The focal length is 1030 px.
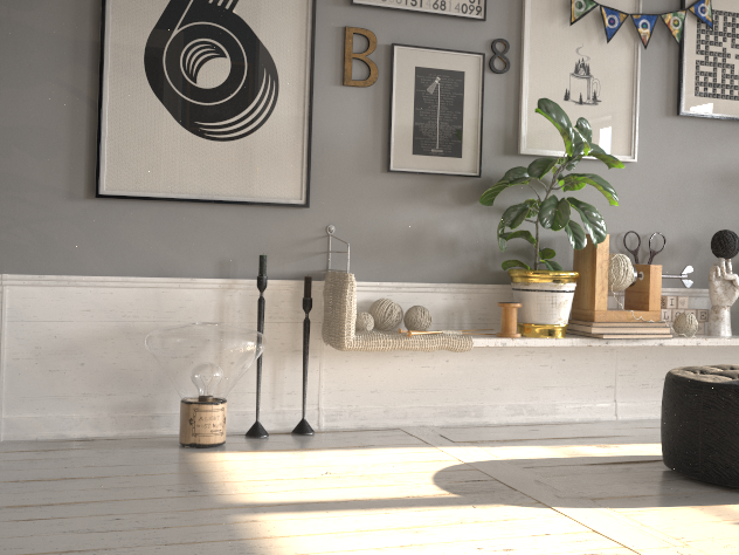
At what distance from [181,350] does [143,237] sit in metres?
0.59

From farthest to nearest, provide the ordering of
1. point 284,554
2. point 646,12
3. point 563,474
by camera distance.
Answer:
1. point 646,12
2. point 563,474
3. point 284,554

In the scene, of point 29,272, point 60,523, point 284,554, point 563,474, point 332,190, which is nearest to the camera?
point 284,554

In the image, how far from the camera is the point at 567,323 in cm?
424

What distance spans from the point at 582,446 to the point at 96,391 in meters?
1.85

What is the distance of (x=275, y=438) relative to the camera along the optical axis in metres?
3.99

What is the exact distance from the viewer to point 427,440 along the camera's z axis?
3980 mm

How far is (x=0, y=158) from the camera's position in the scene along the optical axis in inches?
151

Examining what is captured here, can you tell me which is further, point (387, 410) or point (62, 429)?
point (387, 410)

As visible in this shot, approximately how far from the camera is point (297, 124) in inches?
162

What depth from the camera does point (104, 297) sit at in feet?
13.0

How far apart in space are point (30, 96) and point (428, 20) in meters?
1.60

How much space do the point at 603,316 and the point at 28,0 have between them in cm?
255

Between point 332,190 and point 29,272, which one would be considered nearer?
point 29,272

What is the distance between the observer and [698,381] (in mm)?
3309

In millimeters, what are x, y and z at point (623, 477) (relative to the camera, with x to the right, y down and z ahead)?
(843, 662, 3397)

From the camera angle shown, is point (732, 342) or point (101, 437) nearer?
point (101, 437)

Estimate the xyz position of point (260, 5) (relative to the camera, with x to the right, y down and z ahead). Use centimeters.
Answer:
(-43, -106, 406)

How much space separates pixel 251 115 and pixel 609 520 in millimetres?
2120

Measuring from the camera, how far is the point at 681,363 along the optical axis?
4.72 metres

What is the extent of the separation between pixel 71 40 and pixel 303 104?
0.89 metres

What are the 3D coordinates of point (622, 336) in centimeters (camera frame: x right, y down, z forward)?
(105, 25, 425)

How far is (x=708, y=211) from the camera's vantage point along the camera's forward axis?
474cm
